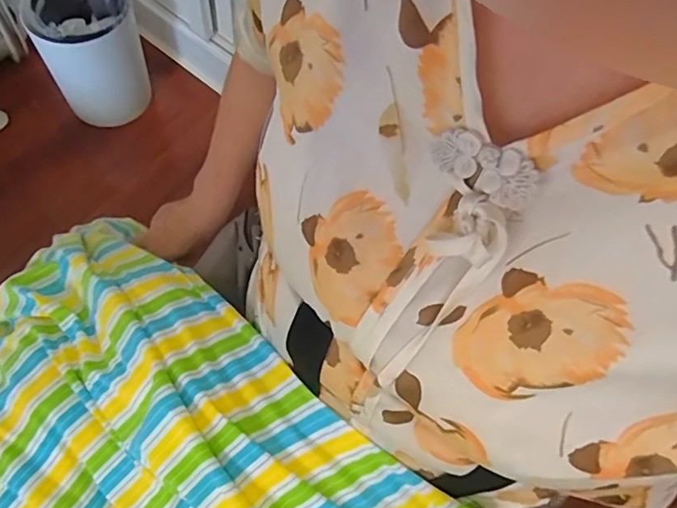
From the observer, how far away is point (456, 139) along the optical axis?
0.752ft

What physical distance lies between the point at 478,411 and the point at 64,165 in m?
1.188

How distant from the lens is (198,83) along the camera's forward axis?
1.349m

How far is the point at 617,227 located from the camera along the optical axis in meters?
0.218

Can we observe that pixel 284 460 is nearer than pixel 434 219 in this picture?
No

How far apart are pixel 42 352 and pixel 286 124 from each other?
373 millimetres

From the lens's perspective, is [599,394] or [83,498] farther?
[83,498]

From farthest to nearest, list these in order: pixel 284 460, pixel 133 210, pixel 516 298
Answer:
pixel 133 210 > pixel 284 460 > pixel 516 298

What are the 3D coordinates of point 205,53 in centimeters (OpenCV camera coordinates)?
(-34.2, -50.9, 134.8)

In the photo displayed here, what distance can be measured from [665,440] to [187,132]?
1.157 meters

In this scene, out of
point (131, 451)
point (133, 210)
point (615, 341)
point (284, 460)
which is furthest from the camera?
point (133, 210)

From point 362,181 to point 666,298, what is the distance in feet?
0.469

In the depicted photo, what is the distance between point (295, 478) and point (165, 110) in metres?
1.124

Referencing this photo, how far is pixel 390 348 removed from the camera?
284 millimetres

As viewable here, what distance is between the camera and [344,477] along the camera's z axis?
401 mm

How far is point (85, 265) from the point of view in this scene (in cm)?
49.9

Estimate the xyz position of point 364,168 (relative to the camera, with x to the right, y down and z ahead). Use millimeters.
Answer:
(13, -44, 279)

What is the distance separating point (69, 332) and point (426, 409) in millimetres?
387

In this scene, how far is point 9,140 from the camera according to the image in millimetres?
1172

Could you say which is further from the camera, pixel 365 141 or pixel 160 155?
pixel 160 155

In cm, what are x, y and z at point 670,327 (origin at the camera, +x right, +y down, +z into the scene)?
(12.4, 2.8, 21.0)

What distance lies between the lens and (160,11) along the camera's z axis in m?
1.189

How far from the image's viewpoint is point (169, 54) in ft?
4.165
